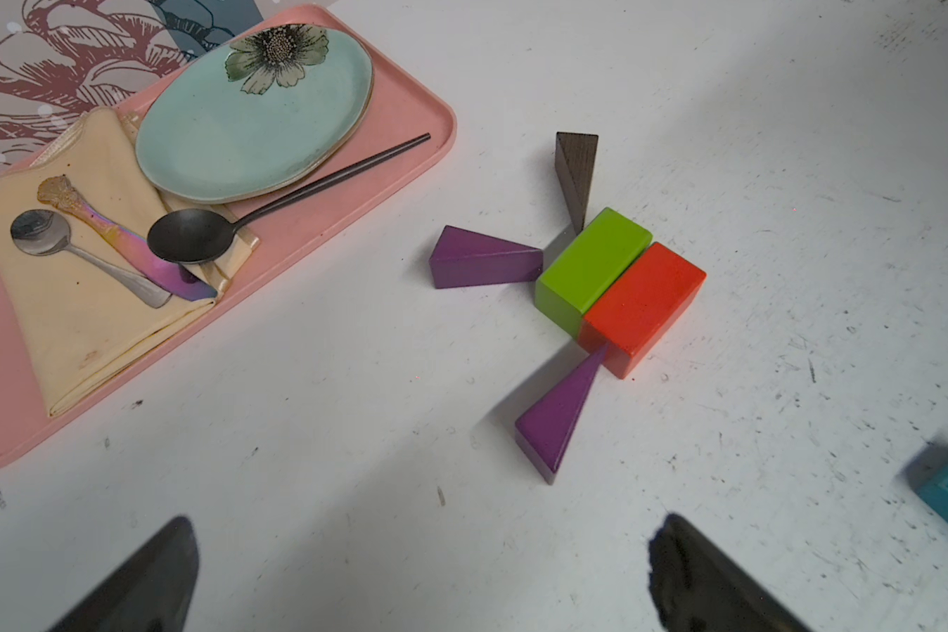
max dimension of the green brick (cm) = 6.6
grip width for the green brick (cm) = 2.8
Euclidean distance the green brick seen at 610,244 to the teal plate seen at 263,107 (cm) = 30.3
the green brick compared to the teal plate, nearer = green brick
